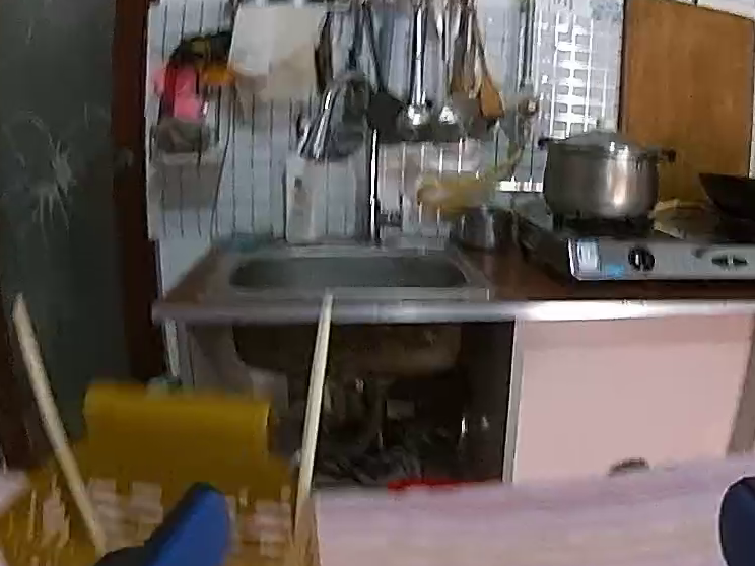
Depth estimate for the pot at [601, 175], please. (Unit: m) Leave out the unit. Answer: 1.2
